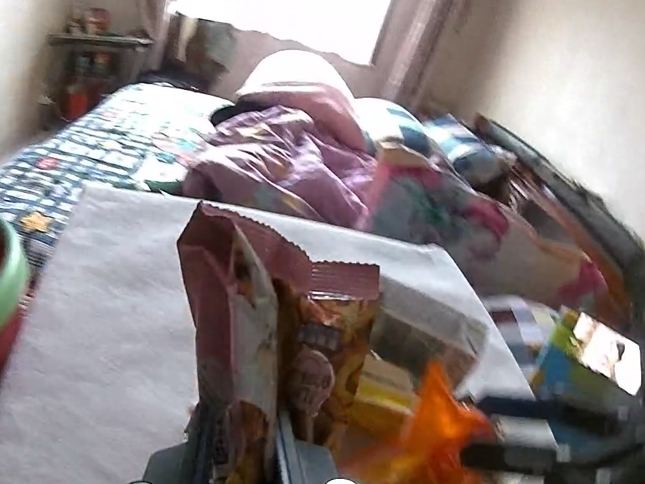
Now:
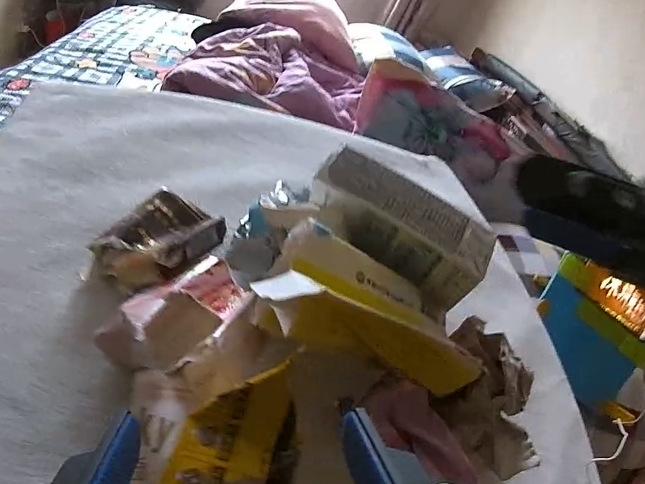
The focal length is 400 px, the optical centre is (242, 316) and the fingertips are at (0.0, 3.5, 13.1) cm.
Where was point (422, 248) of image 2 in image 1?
[428, 340]
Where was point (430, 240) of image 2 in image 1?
[435, 333]
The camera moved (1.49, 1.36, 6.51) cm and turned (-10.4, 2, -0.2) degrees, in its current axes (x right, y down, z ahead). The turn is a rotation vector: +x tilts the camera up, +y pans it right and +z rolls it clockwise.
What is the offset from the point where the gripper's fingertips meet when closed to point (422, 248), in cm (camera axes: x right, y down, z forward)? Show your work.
In image 1: (428, 340)
Lens distortion: too large to triangulate
Depth ≈ 20.1 cm
Right of the camera ≈ 9.9 cm
Down from the camera ≈ -3.7 cm
Offset = (right, down, depth) − fingertips = (9.9, -3.7, 20.1) − (0.0, 3.5, 13.1) = (9.9, -7.2, 7.0) cm
Between the fingers? no
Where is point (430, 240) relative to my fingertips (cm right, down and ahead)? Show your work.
In image 1: (435, 333)
Lens distortion: too large to triangulate
Depth ≈ 19.7 cm
Right of the camera ≈ 10.2 cm
Down from the camera ≈ -4.1 cm
Offset = (right, down, depth) − fingertips = (10.2, -4.1, 19.7) − (0.0, 3.5, 13.1) = (10.2, -7.6, 6.6) cm
Between the fingers? no
